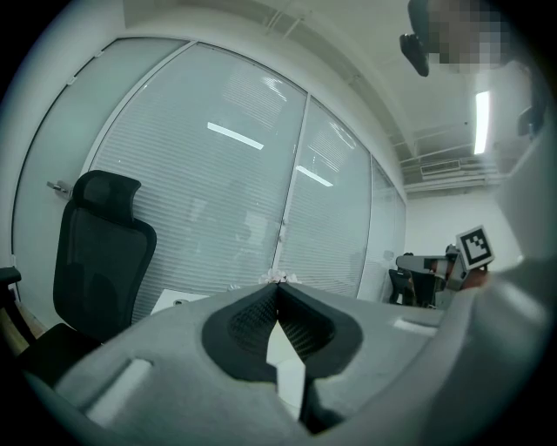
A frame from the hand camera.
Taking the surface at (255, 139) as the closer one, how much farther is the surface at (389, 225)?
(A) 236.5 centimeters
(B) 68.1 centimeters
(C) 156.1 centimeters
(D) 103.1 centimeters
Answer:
D
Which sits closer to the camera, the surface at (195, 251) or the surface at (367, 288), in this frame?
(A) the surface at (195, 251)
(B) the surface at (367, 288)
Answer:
A
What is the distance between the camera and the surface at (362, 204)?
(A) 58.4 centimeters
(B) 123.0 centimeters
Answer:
B
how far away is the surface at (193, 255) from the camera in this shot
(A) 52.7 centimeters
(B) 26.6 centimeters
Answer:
A
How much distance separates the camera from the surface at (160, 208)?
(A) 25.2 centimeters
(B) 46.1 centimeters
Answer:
B
